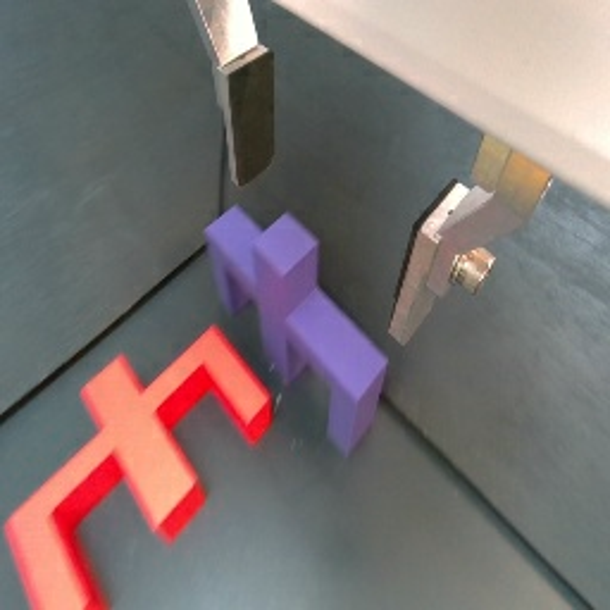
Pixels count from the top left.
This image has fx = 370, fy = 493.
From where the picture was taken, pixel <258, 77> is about 0.126 metres away.
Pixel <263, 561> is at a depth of 0.242 metres.
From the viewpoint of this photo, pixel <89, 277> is 0.312 metres away.
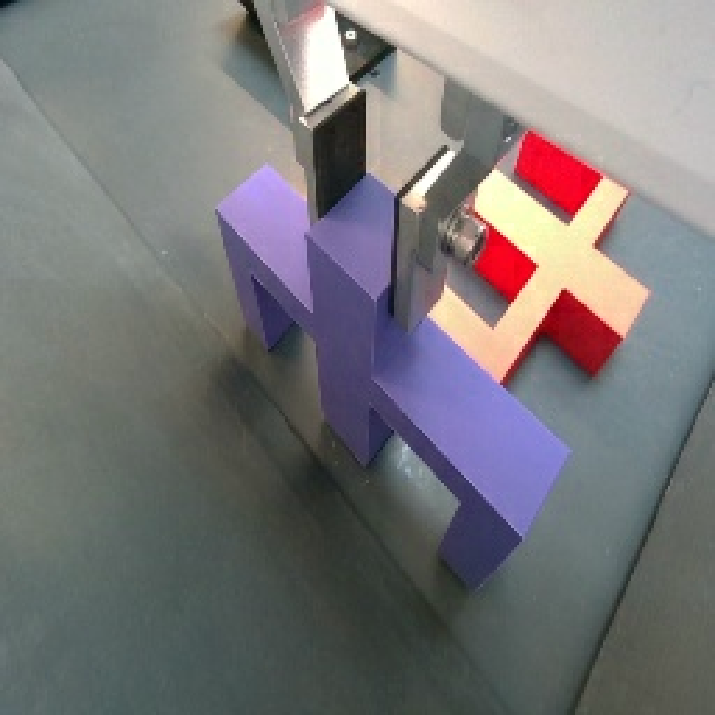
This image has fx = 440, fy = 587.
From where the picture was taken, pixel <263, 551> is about 0.149 metres away.
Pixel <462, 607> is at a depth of 0.191 metres.
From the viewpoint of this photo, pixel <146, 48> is 0.350 metres away.
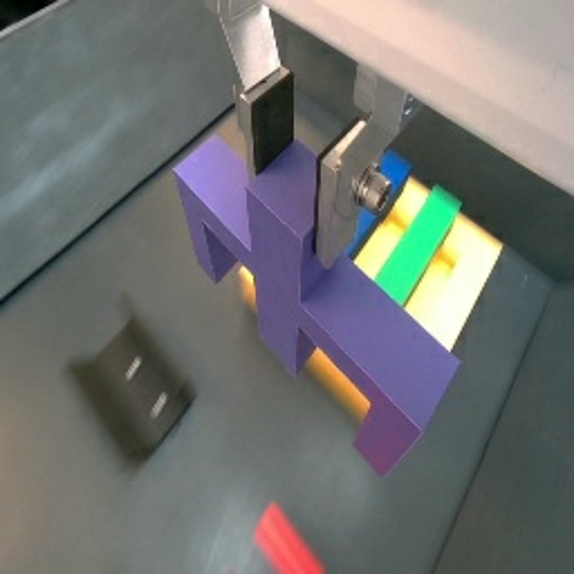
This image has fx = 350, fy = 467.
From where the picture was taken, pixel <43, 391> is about 0.414 metres away.
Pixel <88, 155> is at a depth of 0.508 metres.
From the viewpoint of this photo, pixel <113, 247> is 0.500 metres away.
